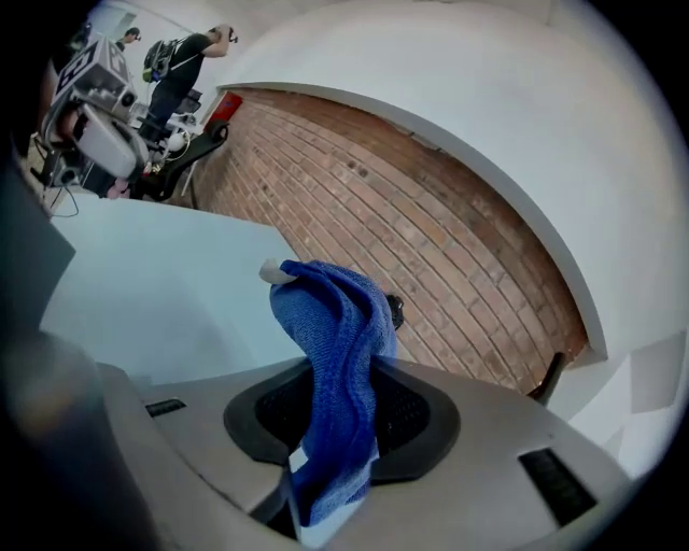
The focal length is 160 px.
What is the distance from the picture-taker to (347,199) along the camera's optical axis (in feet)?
1.935

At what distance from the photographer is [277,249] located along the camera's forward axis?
616mm

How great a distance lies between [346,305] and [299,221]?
66.9 cm

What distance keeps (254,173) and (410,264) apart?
1.041 m

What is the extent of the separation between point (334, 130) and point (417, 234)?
2.031 feet

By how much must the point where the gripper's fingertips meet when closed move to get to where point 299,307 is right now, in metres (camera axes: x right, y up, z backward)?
(-0.024, 0.031, 0.000)

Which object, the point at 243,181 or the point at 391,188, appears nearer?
the point at 391,188

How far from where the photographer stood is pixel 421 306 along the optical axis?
0.490 metres

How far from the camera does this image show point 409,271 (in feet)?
1.653

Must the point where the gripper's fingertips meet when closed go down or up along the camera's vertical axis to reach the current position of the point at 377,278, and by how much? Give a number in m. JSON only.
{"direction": "up", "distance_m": 0.040}

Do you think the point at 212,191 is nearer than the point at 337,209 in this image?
No

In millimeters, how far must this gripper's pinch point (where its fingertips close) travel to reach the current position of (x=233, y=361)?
255

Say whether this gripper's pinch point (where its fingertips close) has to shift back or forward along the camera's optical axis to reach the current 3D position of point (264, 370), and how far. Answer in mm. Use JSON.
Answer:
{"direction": "back", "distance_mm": 32}

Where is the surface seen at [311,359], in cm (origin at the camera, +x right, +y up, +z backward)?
(-2.1, -5.3, -9.4)

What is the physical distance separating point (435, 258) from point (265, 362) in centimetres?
53.0

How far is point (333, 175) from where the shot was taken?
0.614 meters

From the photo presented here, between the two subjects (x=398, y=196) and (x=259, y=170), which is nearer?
(x=398, y=196)

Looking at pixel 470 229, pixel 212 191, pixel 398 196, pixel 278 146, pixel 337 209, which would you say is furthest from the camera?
pixel 212 191

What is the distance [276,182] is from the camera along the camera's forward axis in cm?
75.9

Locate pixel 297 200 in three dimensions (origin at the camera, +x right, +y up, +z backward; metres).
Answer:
(-0.217, 0.339, -0.693)

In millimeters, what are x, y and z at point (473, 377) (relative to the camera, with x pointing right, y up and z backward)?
(435, -349, -412)

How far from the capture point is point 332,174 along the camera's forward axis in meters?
0.616

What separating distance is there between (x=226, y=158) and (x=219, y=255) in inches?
53.21

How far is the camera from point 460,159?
38.3cm

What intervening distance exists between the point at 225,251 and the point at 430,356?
71.9 centimetres

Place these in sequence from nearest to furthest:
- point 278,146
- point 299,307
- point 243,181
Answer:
point 299,307, point 278,146, point 243,181

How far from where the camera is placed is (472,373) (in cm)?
41.5
